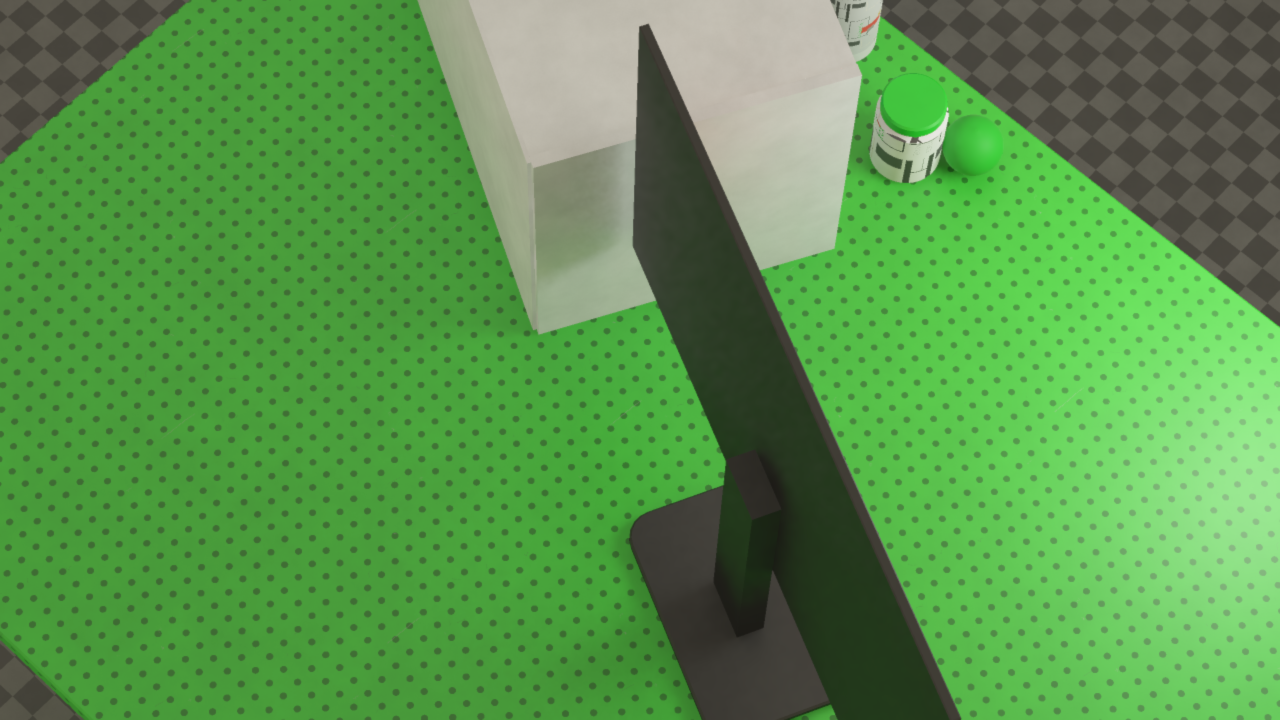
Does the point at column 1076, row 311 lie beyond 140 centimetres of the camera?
yes
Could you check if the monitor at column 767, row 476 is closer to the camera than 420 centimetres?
yes
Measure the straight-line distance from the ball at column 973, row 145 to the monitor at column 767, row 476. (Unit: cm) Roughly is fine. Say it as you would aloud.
fifty-two centimetres
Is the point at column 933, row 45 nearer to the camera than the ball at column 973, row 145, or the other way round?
the ball at column 973, row 145
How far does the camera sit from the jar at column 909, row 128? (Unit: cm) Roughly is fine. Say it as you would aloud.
two hundred seventy-eight centimetres
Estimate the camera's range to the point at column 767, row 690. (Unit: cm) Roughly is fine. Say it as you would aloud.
two hundred sixty-five centimetres
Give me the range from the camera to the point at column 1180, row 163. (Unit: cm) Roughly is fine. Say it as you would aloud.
three hundred eighty-three centimetres
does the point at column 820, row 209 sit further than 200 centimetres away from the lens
yes
